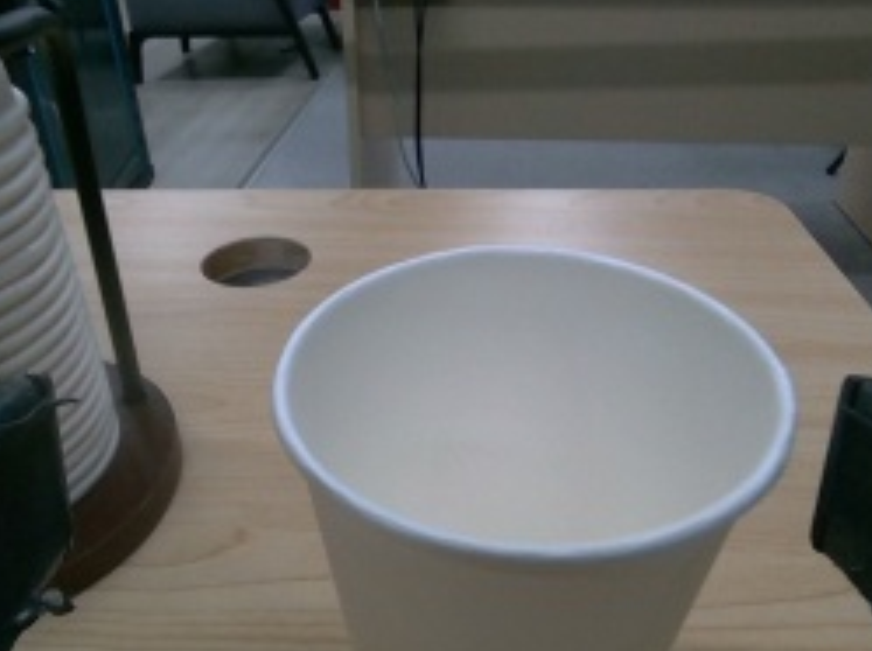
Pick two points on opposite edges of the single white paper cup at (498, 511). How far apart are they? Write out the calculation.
Real size ≈ 5.3 cm
Endpoints: (316, 511), (744, 511)
Size in pixels = 744 − 316 = 428 px
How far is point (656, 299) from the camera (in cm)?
13.3
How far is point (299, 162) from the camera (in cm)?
228.8
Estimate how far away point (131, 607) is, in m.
0.190
